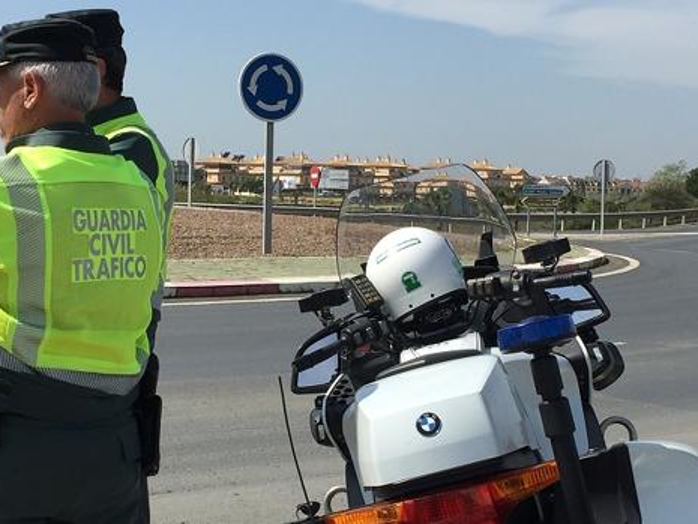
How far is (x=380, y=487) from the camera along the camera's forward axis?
230cm

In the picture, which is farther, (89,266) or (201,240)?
(201,240)

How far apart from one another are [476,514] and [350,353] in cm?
76

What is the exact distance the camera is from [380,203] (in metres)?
3.47

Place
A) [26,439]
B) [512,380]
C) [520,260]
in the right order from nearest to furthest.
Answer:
[26,439], [512,380], [520,260]

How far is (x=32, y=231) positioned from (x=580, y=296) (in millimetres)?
1911

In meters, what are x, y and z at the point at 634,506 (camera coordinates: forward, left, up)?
(2.37, -0.68, -0.58)

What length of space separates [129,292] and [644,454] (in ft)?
4.35

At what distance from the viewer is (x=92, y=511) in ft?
7.41

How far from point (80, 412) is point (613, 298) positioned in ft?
42.8

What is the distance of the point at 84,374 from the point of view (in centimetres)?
218

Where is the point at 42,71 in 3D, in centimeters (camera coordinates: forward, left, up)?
(223, 68, 43)

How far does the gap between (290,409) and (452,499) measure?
4846 mm

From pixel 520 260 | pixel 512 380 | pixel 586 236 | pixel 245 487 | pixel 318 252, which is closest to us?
pixel 512 380

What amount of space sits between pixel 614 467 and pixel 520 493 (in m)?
0.31

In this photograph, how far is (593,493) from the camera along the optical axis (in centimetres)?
239

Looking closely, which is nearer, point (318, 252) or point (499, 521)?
point (499, 521)

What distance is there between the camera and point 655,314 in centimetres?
1247

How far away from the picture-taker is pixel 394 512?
2.22 metres

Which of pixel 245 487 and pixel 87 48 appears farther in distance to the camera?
pixel 245 487

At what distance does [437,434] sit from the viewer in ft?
7.36

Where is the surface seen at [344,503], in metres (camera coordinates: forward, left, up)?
(4.30, 0.02, -1.04)

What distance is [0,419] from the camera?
2.12 metres
